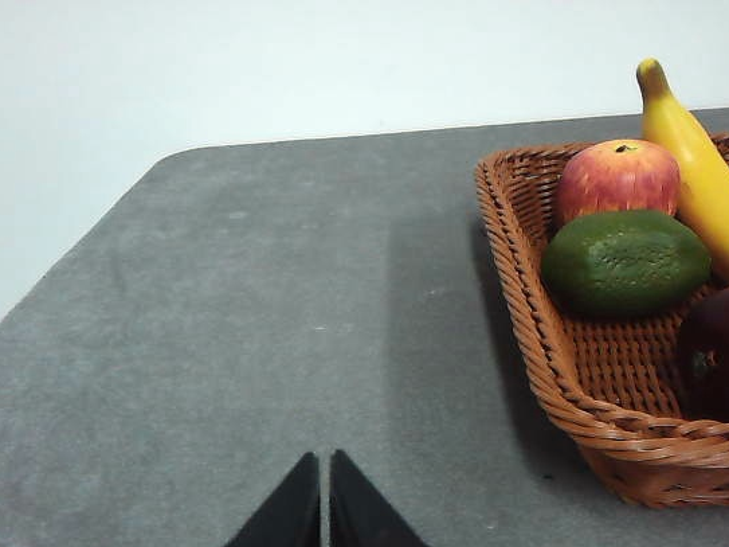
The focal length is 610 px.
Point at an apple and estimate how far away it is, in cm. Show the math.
Position in the image: (618, 178)
Opposite edges: (558, 186), (679, 173)
Size in the image = √((679 − 558)² + (186 − 173)²) = 122 px
Real size ≈ 7.4 cm
Distance = focal length × real size ÷ size in the image = 610 × 7.4 ÷ 122 = 37.0 cm
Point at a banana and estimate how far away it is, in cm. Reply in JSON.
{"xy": [692, 161], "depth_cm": 36.9}
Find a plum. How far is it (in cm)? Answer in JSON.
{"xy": [716, 352], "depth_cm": 26.8}
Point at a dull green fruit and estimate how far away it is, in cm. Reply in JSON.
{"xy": [624, 262], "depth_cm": 32.8}
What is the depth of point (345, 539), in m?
0.095
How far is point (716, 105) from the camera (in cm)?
71.6
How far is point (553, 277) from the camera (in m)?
0.360
